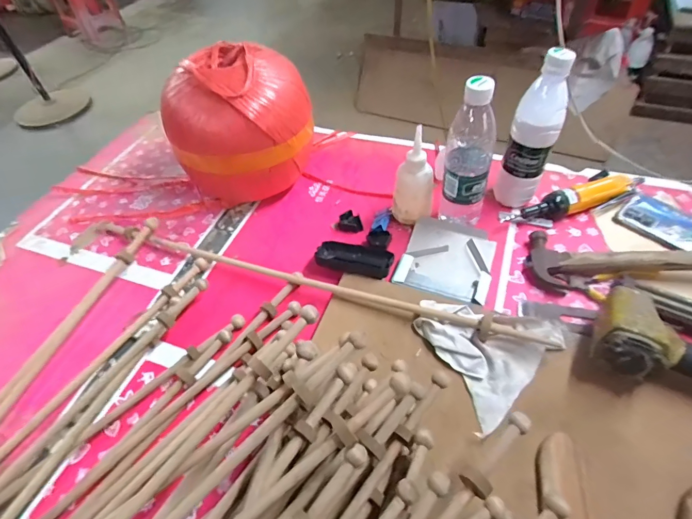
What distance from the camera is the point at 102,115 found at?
2.054 m

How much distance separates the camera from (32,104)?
197.9 centimetres

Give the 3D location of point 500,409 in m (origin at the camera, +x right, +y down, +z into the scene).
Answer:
(0.165, 0.161, 0.430)

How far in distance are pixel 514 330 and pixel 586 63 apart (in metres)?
1.460

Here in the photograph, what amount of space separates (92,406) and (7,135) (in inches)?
85.44

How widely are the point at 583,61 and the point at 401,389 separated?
1.659m

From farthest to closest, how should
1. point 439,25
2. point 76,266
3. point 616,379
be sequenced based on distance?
point 439,25, point 76,266, point 616,379

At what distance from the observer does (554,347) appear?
458mm

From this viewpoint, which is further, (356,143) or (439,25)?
(439,25)

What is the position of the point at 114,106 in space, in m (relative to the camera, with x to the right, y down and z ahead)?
(-1.172, -0.778, 2.038)

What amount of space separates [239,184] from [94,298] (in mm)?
265

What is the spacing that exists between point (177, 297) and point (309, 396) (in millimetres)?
305

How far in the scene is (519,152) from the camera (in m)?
0.555

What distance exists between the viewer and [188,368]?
0.482 metres

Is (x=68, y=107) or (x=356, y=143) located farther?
(x=68, y=107)

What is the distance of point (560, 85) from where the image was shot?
496 millimetres

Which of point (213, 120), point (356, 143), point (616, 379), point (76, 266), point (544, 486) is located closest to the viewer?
point (544, 486)

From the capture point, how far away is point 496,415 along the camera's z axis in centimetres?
42.6

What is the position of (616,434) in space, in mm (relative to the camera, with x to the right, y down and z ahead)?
(282, 182, 418)

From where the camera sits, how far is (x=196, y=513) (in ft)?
1.337

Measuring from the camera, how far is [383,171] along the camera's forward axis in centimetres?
70.1

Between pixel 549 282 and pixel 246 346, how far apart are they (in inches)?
15.76

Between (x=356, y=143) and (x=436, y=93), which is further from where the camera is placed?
(x=436, y=93)
